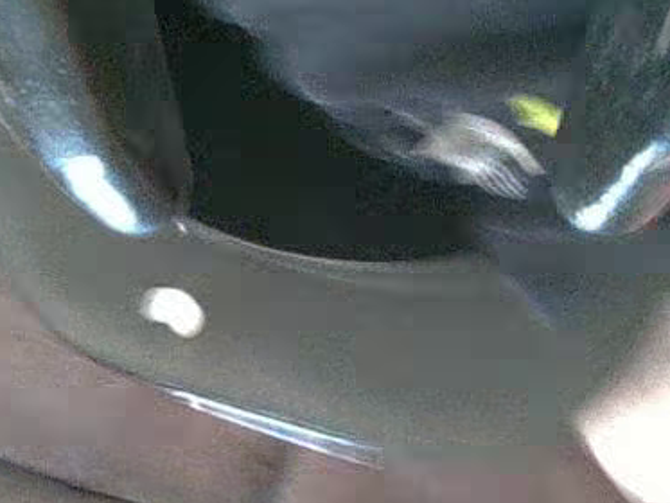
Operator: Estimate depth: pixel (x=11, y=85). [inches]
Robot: It's roughly 2.6 in from the lens.
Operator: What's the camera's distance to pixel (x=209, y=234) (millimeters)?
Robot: It's roughly 382 mm from the lens.
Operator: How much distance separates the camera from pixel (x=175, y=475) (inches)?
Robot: About 37.0 in from the camera.
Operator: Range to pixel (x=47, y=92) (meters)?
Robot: Depth: 0.065 m.
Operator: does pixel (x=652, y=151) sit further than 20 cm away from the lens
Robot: no
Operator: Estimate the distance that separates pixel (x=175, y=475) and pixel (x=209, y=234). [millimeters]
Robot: ~652 mm
